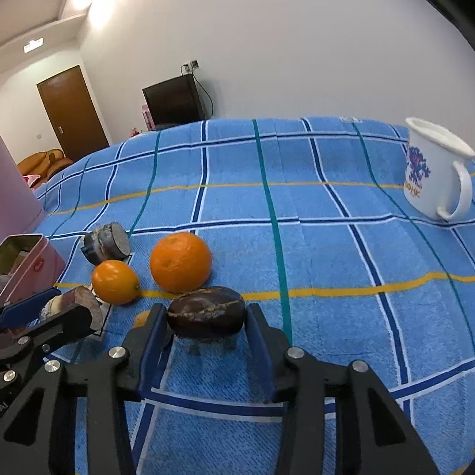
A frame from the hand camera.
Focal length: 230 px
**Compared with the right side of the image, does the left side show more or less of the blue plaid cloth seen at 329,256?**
less

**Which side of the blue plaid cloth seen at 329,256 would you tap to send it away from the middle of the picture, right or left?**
left

